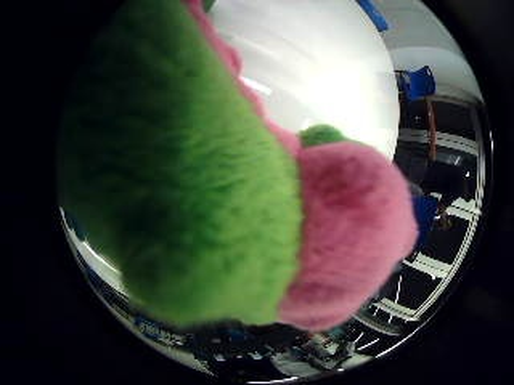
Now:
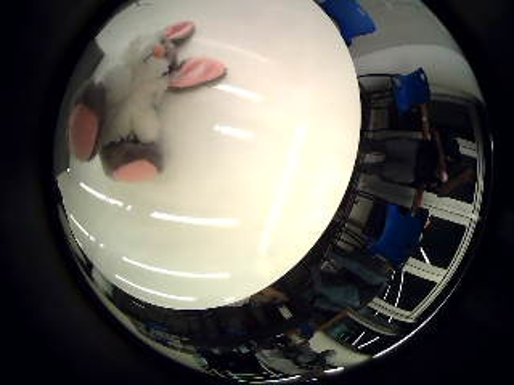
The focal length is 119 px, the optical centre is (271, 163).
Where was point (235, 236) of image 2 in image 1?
[360, 82]
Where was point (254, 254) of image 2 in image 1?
[371, 130]
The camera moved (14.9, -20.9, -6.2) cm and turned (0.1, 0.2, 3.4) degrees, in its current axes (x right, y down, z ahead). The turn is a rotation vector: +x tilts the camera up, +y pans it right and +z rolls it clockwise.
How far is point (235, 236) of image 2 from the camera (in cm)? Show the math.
Same point in image 1: (360, 82)
Lens distortion: too large to triangulate
Depth by eye ≈ 15.9 cm
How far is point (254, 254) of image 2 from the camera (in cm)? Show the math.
Same point in image 1: (371, 130)
Lens distortion: too large to triangulate
Depth by eye ≈ 17.9 cm
